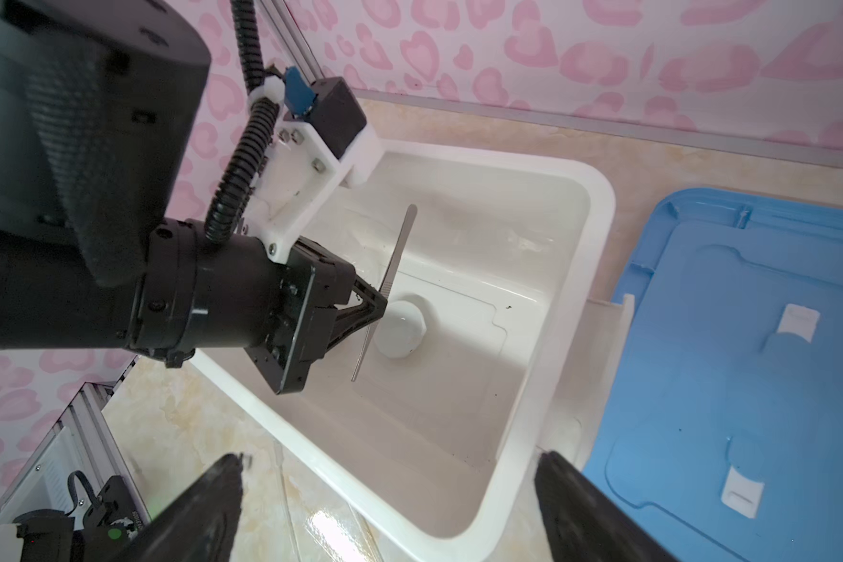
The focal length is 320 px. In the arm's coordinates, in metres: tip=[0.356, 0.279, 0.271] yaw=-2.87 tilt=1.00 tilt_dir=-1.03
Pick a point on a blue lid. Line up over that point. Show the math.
Blue lid: pixel (729, 395)
Where the gripper would land: (488, 464)
Offset right in the picture ≈ 0.197 m
Offset up in the picture ≈ 0.045 m
Picture right, in the arm's axes = (cos(yaw), sin(yaw)) = (cos(-2.87), sin(-2.87)) = (-0.963, -0.268)
Picture up, in the arm's axes = (-sin(yaw), cos(yaw)) = (0.268, -0.963)
Move = offset right × picture right + offset up × picture up = 0.197 × (-0.963, -0.268) + 0.045 × (0.268, -0.963) = (-0.178, -0.096) m
New position = tip + move = (0.356, 0.279) + (-0.178, -0.096) = (0.178, 0.183) m
Length of the move = √((-0.178)² + (-0.096)²) = 0.202 m
Lined up already (within 0.02 m)? 0.202 ≥ 0.02, so no
